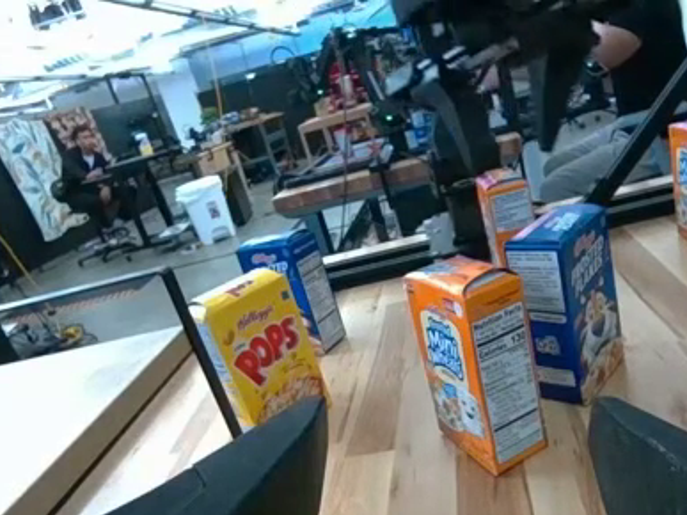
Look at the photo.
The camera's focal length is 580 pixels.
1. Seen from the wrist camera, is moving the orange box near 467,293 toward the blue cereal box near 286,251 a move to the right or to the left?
left
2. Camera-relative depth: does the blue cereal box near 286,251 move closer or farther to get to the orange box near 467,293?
closer
